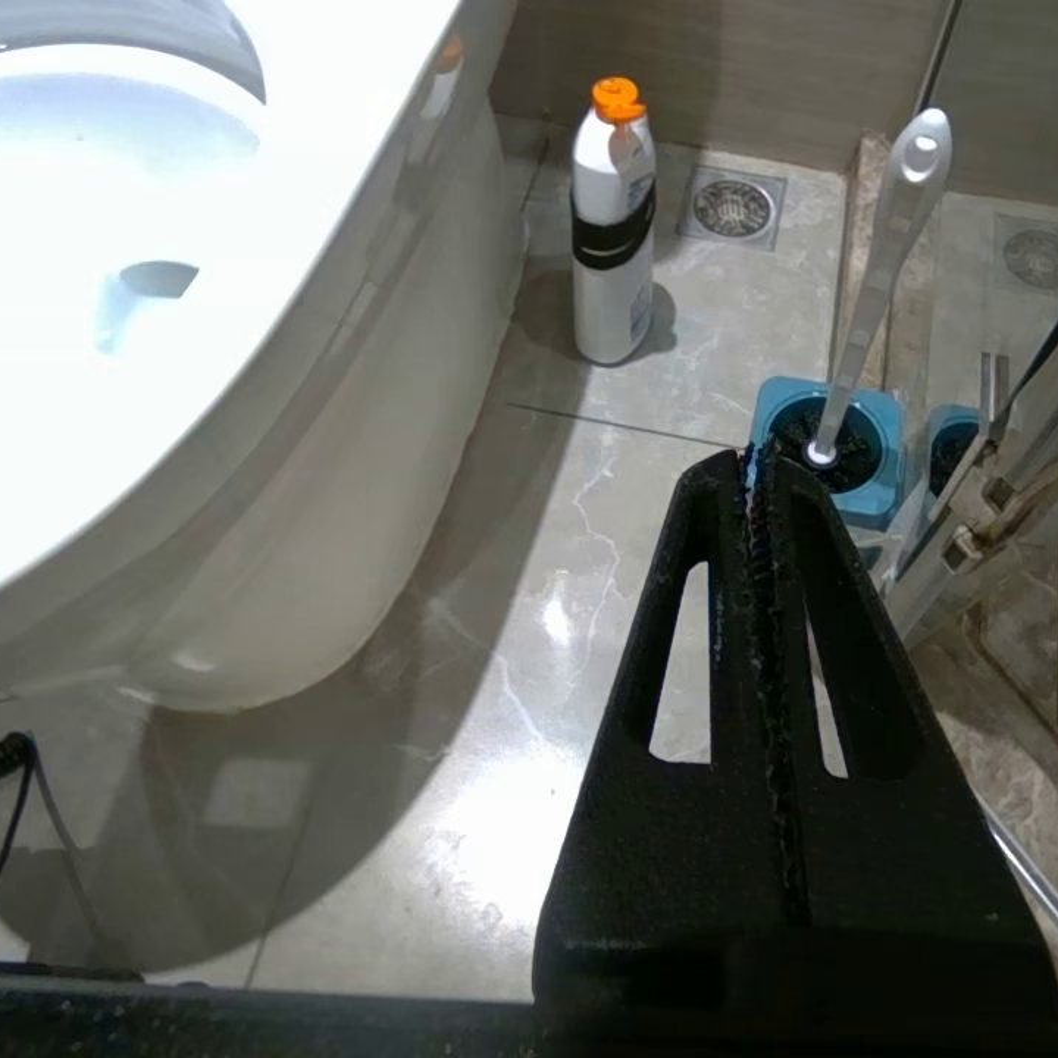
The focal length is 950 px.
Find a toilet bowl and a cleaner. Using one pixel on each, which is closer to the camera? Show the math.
Toilet bowl: at (3, 338), depth: about 55.9 cm
Cleaner: at (612, 221), depth: about 69.9 cm
Depths: 55.9 < 69.9
Closer: toilet bowl
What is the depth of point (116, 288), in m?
0.605
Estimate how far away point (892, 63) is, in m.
0.853
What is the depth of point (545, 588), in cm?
75.6
